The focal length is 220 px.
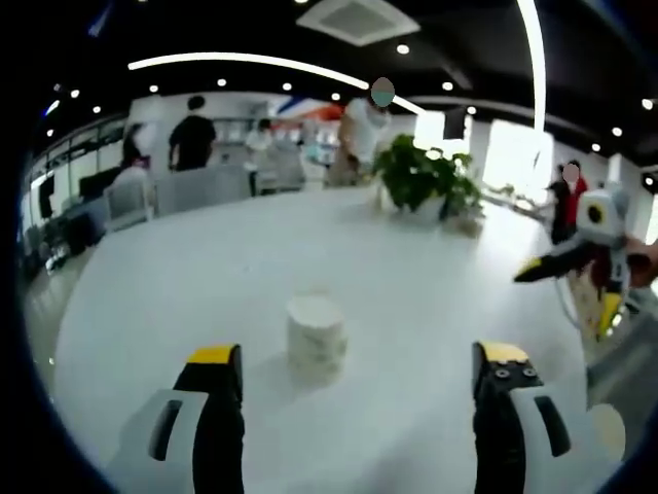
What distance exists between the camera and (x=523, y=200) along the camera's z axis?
2403mm

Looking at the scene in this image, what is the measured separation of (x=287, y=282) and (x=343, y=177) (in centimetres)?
124.3

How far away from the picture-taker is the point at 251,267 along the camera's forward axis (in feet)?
1.318

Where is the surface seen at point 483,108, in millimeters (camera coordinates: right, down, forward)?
(3211, -3507, 3704)

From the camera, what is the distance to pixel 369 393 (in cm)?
19.7

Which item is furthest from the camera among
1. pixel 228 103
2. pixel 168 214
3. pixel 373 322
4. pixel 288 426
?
pixel 228 103

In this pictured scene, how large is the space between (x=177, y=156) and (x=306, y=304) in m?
2.395

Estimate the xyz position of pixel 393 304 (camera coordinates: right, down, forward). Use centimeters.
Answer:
(6.8, 8.1, 34.3)

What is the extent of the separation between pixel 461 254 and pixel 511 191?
4.136 meters

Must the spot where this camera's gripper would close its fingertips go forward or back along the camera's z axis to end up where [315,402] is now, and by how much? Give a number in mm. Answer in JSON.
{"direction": "forward", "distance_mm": 57}

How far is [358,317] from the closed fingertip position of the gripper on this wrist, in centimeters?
18.9

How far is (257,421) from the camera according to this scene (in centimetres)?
14.9

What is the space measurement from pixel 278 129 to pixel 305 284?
5.212m

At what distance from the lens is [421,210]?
708 mm

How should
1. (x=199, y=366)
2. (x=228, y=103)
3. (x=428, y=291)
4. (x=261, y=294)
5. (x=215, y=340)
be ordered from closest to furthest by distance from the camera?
(x=199, y=366) → (x=215, y=340) → (x=261, y=294) → (x=428, y=291) → (x=228, y=103)

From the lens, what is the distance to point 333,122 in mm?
5121

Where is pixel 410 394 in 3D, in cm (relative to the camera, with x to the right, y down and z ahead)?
(6.5, 15.2, 19.5)

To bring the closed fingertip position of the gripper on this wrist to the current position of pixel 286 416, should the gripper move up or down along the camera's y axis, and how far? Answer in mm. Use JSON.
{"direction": "down", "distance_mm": 106}

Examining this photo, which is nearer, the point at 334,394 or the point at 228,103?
the point at 334,394

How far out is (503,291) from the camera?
0.390m

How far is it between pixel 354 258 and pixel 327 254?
0.059 metres

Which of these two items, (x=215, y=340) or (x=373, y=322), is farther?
(x=373, y=322)

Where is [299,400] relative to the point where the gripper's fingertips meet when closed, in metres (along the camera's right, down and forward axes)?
(-0.049, 0.098, 0.057)

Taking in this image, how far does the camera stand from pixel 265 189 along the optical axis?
94.70 inches

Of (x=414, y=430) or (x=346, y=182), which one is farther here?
(x=346, y=182)

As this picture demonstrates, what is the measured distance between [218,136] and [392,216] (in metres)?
4.657

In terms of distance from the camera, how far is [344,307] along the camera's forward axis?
32.7 centimetres
